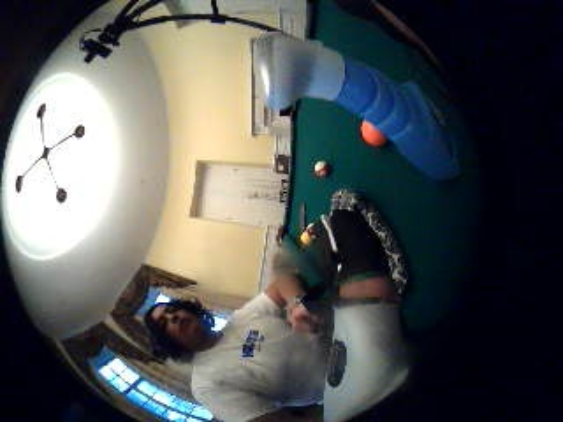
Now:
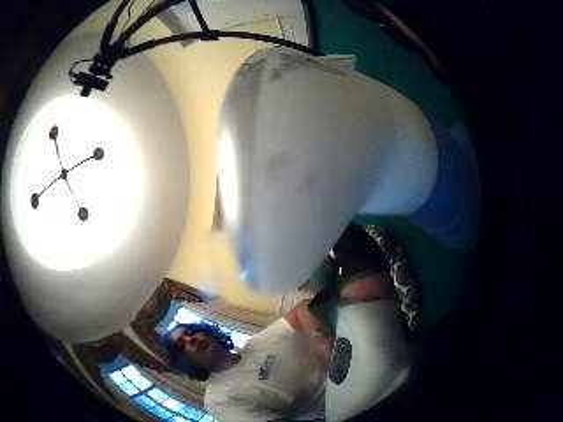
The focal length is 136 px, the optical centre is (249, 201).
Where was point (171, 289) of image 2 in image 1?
[149, 275]
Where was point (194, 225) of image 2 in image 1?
[171, 211]
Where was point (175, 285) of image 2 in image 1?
[153, 271]
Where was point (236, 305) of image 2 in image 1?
[215, 290]
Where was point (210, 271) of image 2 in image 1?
[188, 257]
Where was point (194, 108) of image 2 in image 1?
[178, 89]
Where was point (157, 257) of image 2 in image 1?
[134, 243]
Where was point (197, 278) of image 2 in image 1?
[175, 264]
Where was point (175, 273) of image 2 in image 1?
[152, 259]
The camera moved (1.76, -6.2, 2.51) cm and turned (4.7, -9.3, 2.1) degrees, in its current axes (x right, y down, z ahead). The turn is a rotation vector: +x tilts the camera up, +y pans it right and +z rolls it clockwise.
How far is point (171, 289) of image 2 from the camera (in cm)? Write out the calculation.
Match in image 1: (149, 275)
Lens distortion: too large to triangulate
Depth ≈ 240.7 cm
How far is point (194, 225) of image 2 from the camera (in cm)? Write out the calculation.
Match in image 1: (171, 211)
Lens distortion: too large to triangulate
Depth ≈ 358.5 cm
